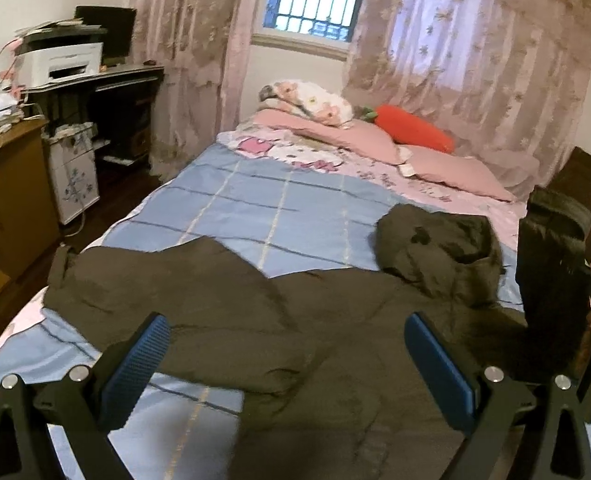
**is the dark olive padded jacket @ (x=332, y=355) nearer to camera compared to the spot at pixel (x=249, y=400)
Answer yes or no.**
no

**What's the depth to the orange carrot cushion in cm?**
around 134 cm

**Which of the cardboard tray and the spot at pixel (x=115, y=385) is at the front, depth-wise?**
can't see any cardboard tray

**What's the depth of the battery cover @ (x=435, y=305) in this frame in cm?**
not in view

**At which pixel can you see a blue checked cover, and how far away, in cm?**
(x=266, y=211), 64 cm

